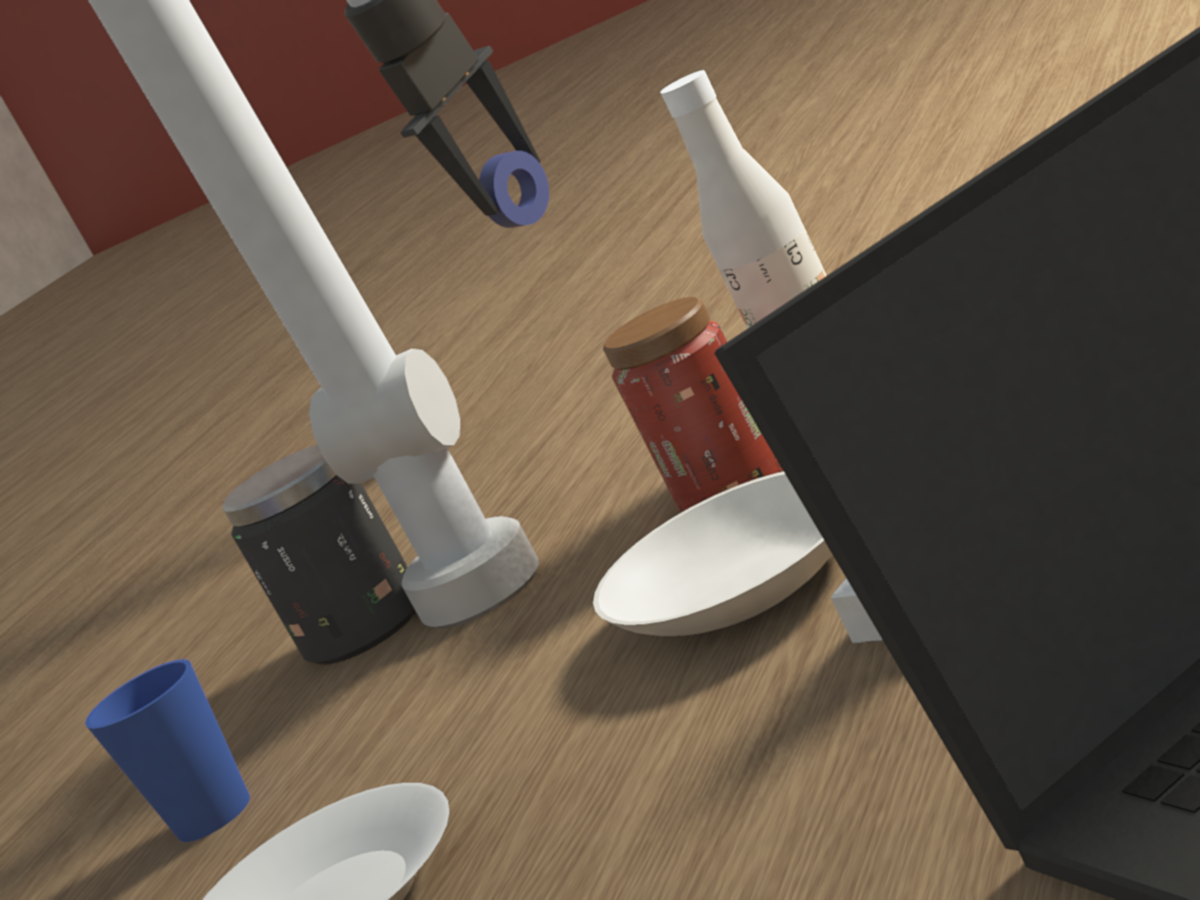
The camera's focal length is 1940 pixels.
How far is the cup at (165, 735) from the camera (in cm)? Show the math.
True span: about 10.2 cm
Endpoints: (129, 681), (225, 824)
Span in pixels = sqrt((225 - 129)^2 + (824 - 681)^2) = 172 px
Distance = focal length * true span / span in pixels = 1940 * 10.2 / 172 = 115.0 cm
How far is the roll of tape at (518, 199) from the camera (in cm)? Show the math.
True span: about 5.9 cm
Endpoints: (506, 153), (525, 225)
Span in pixels = sqrt((525 - 506)^2 + (225 - 153)^2) = 74 px
Distance = focal length * true span / span in pixels = 1940 * 5.9 / 74 = 154.7 cm
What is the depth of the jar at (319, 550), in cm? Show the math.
True span: about 13.7 cm
Endpoints: (270, 465), (375, 645)
Span in pixels = sqrt((375 - 270)^2 + (645 - 465)^2) = 208 px
Distance = focal length * true span / span in pixels = 1940 * 13.7 / 208 = 127.8 cm
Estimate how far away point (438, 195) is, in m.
3.110
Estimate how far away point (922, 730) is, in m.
0.822
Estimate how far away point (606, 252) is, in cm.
206.1
